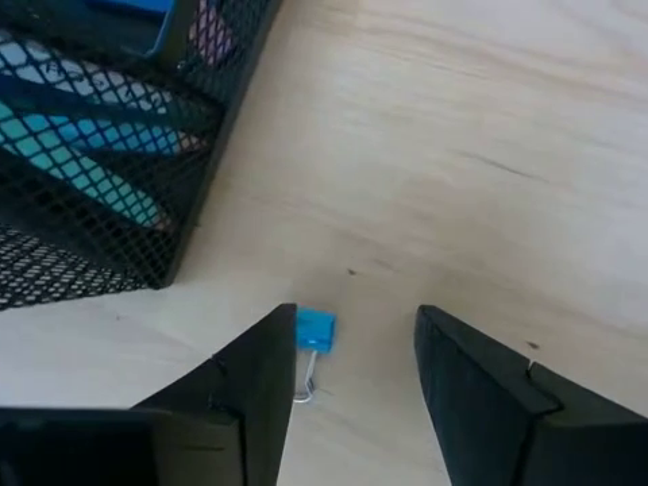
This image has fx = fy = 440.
lateral and vertical gripper move to the tiny blue clip near [313, 331] (centimetres): left by 1.1 / down by 0.3
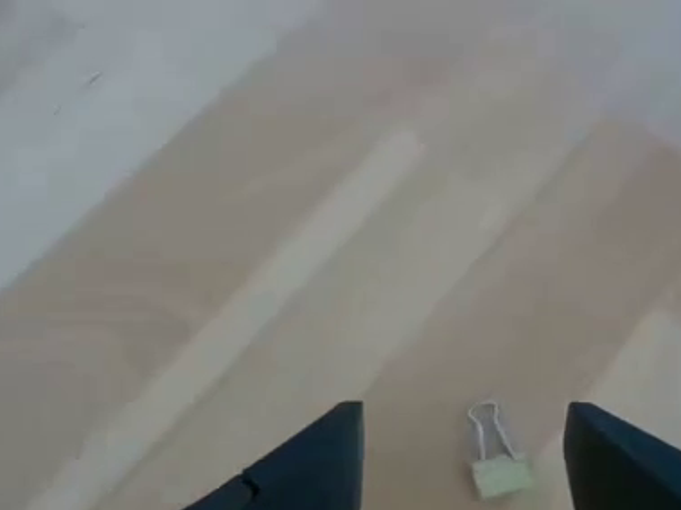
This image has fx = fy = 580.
lateral and vertical gripper move to the small pale green clip near [495, 462] (centimetres): right by 1.6 / down by 3.2
